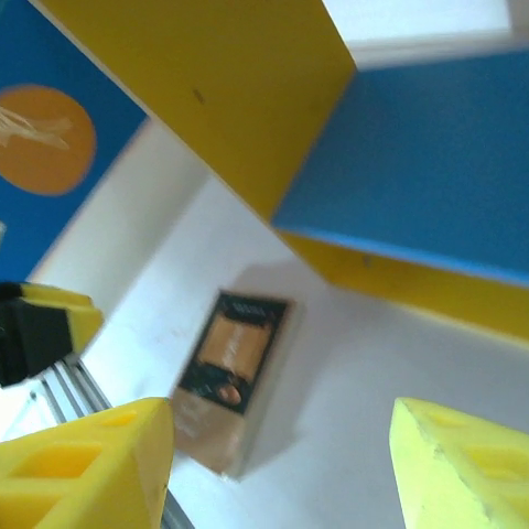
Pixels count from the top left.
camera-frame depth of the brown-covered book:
515 mm
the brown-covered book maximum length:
204 mm
